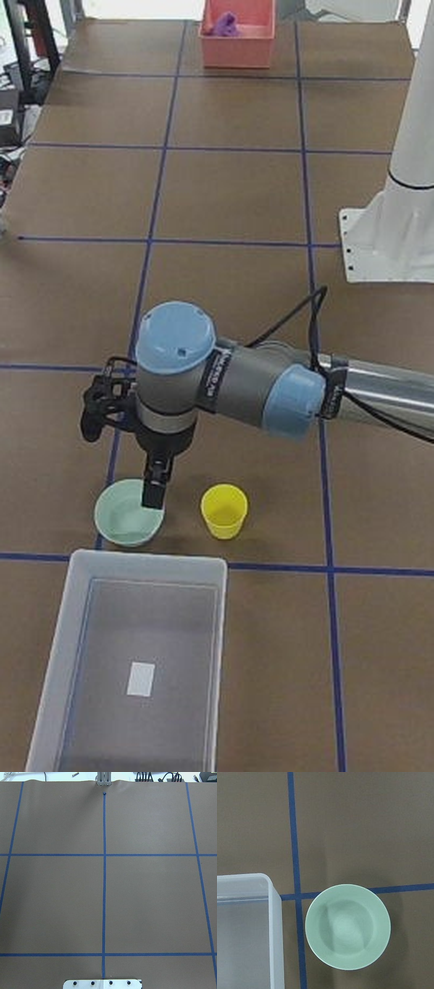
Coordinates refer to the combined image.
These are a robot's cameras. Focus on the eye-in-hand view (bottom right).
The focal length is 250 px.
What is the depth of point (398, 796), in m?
0.418
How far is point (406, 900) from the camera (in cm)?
39.7
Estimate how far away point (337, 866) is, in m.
0.405
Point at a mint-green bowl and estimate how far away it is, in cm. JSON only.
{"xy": [348, 926], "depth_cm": 39.2}
